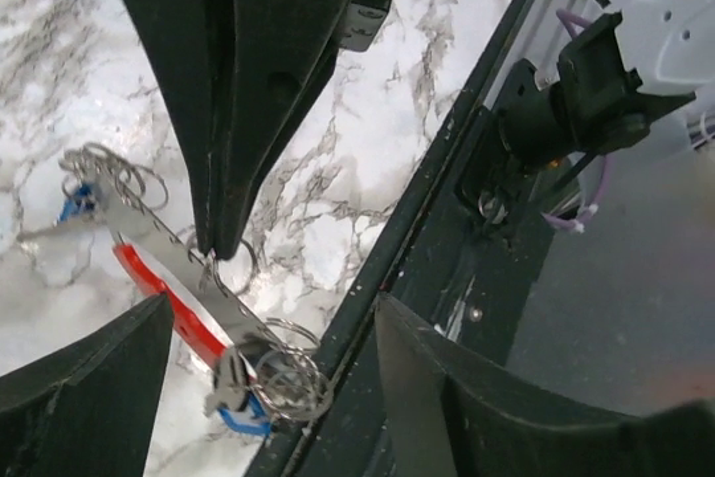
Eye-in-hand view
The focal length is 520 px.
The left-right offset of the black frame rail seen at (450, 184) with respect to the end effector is 141 mm to the right.
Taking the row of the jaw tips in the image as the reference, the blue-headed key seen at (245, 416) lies below it.
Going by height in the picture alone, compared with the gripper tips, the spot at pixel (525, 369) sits lower.
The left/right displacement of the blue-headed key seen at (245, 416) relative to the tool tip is 13 mm to the left.
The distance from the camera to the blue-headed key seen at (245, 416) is 202 mm.
